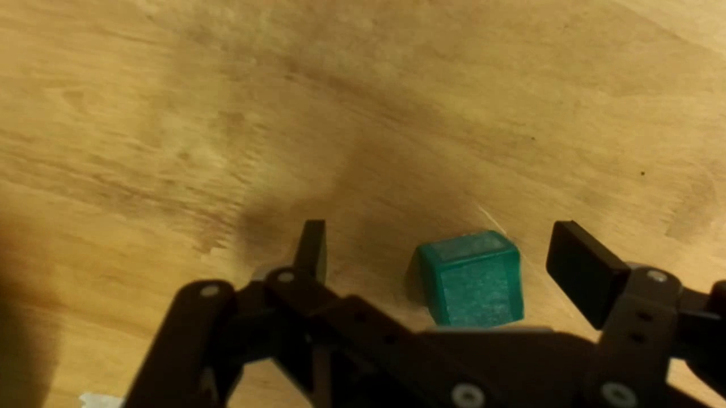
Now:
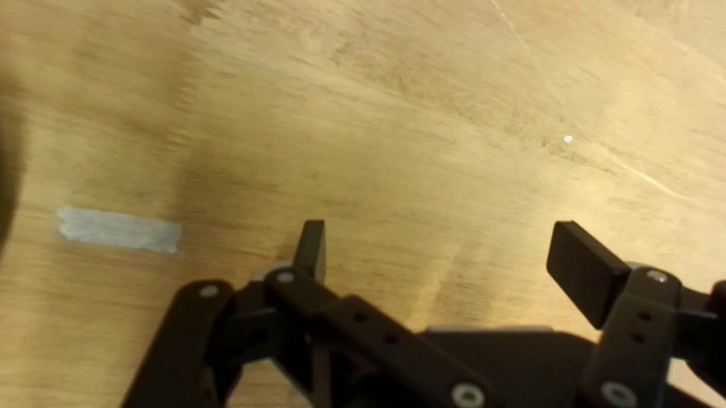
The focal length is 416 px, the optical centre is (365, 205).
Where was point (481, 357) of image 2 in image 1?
on the gripper
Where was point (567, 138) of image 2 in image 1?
hidden
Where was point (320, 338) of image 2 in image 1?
on the gripper
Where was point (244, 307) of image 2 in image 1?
on the gripper
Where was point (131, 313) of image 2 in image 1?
out of view
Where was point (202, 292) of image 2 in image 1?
on the gripper
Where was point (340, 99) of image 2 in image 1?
hidden
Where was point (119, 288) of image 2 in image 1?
out of view
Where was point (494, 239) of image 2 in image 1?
out of view
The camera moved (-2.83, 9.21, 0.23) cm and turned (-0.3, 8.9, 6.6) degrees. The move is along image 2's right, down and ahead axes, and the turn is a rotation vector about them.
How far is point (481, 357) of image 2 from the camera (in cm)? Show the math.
In image 1: it moves with the camera, so can't triangulate
Estimated depth ≈ 8.8 cm
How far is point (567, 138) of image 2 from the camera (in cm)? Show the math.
In image 1: hidden, so can't triangulate
Estimated depth ≈ 21.3 cm
